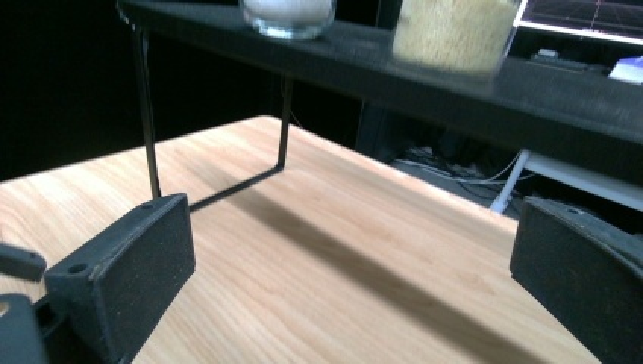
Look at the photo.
How far is the black shelf seen at column 455, row 84 from me, looking through this camera? I need it in centimeters.
14
What's the as-the-crow-flies distance from the point at column 331, row 228 to the black shelf seen at column 455, row 84? I need it in centimeters.
27
Distance of the point at column 443, row 59 from camera < 6.3cm? Answer yes or no.
no
